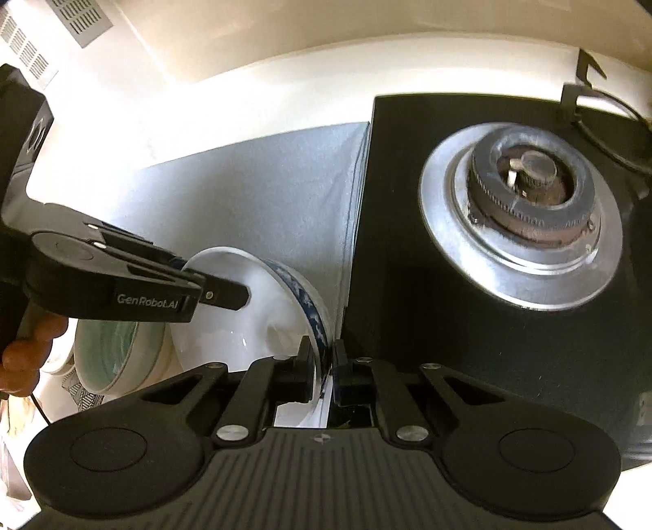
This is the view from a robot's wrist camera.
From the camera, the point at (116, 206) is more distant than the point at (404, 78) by 7.8 cm.
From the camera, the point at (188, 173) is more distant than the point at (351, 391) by 29.3 cm.
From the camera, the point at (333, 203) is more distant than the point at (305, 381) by 17.6 cm.
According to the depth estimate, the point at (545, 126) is 23.5 cm from the camera.
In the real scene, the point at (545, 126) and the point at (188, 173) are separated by 45.3 cm, point to point.
